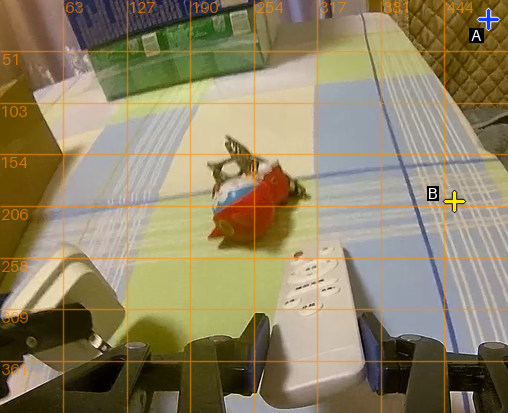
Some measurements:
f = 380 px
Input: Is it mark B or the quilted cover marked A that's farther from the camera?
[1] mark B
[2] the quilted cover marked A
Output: [2]
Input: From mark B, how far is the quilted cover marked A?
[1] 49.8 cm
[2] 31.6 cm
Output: [1]
